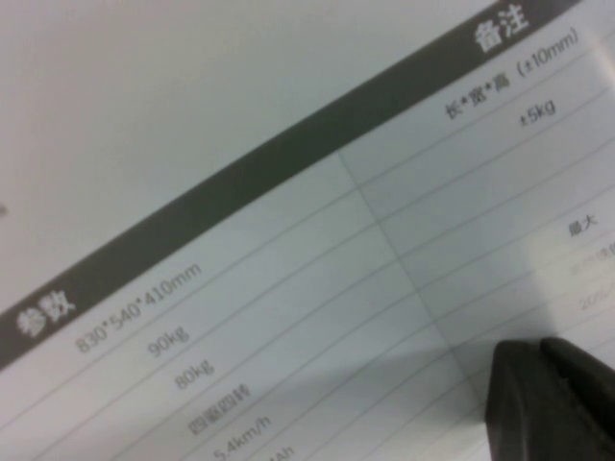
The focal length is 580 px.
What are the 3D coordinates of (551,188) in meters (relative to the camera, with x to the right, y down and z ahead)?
(0.048, -0.010, 0.113)

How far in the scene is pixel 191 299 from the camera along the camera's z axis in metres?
0.11

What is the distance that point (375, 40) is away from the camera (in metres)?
0.10

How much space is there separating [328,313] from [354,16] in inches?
2.15

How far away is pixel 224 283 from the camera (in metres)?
0.11

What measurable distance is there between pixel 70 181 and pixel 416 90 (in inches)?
2.53

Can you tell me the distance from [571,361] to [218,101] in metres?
0.08

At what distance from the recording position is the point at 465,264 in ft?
0.37

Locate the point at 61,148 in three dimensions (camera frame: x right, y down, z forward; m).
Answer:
(-0.042, -0.016, 0.102)

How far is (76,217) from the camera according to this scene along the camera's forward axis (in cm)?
10.4

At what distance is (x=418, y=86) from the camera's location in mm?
107

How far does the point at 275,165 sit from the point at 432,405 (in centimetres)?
5.7

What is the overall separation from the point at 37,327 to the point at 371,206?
0.213ft

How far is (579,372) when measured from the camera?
9.5 centimetres

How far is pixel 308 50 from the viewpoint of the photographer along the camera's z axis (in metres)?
0.10

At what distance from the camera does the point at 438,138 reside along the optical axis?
0.11 m

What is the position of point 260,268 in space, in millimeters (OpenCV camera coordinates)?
(-8, 6, 109)
